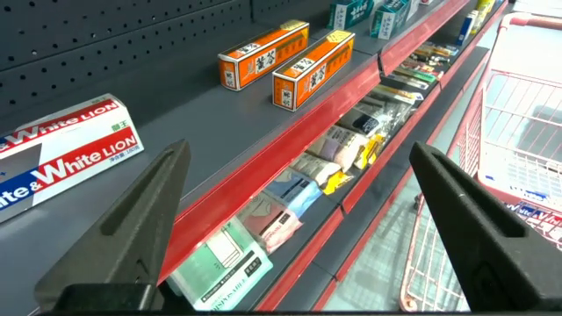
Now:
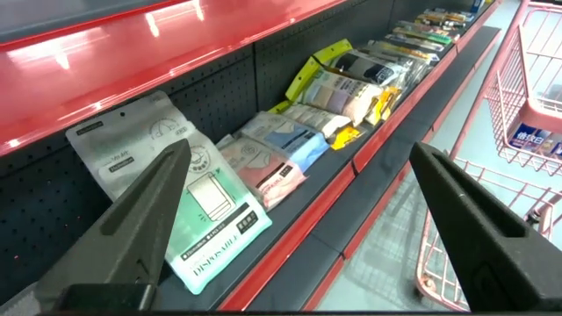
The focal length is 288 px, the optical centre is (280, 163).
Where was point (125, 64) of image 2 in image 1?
[190, 239]
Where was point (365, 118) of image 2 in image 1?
[354, 164]
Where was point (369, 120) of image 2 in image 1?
[357, 165]
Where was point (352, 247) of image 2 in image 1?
[344, 269]
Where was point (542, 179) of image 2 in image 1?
hidden
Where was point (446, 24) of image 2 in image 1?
[432, 58]
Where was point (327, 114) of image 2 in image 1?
[320, 162]
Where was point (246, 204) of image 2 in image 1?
[252, 252]
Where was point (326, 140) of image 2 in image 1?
[319, 186]
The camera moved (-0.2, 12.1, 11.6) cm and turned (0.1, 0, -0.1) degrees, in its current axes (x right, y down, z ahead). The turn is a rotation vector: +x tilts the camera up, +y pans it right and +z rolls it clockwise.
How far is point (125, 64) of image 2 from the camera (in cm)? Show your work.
Same point in image 1: (190, 239)
Lens distortion: small
Without the rotation = (190, 239) rotated by (-0.1, 0, 0.1) degrees = (190, 239)
Parallax in y = 239 - 64 = 175 px
Pixels from centre = 239 - 163 = 76 px
Depth = (focal length * move down - pixels from centre * move ahead) / parallax = (288 * 12.1 - 76 * 11.6) / 175 = (3484.8 - 881.6) / 175 = 2603.2 / 175 = 14.9 cm
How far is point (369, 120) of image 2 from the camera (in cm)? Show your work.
Same point in image 1: (357, 165)
Lens distortion: small
Without the rotation = (357, 165) rotated by (-0.1, 0, 0.1) degrees = (357, 166)
Parallax in y = 166 - 120 = 46 px
Pixels from centre = 166 - 163 = 3 px
Depth = (focal length * move down - pixels from centre * move ahead) / parallax = (288 * 12.1 - 3 * 11.6) / 46 = (3484.8 - 34.8) / 46 = 3450 / 46 = 75.0 cm
